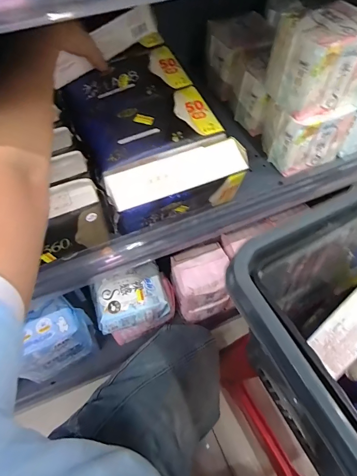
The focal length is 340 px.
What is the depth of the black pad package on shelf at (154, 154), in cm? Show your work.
Edge pixels: (121, 55), (190, 211)
Actual span ≈ 23.7 cm
Span in the image = √((190 − 121)² + (211 − 55)²) = 171 px
Depth = focal length × actual span ÷ span in the image = 340 × 23.7 ÷ 171 = 47.1 cm
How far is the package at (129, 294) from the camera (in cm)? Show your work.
Edge pixels: (94, 308), (163, 286)
Actual span ≈ 13.3 cm
Span in the image = √((163 − 94)² + (308 − 286)²) = 72 px
Depth = focal length × actual span ÷ span in the image = 340 × 13.3 ÷ 72 = 62.8 cm
